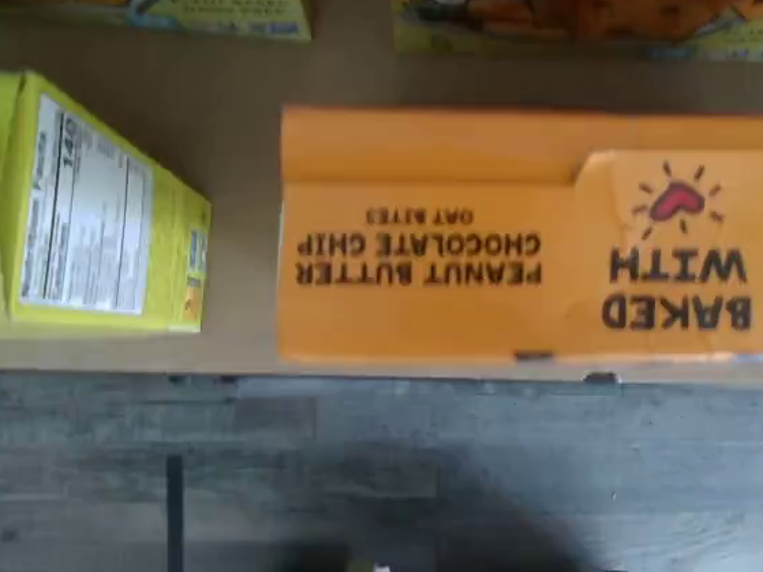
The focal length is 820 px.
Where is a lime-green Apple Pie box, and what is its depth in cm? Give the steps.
Location: (97, 212)
Opposite edges: (96, 328), (108, 127)
Span in the image = sqrt((108 - 96)^2 + (328 - 127)^2) = 201 px
Real span ≈ 4.9 cm
Depth = focal length * real span / span in the image = 820 * 4.9 / 201 = 20.0 cm
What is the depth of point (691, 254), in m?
0.16
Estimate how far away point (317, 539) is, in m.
1.01
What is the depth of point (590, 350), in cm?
15.9
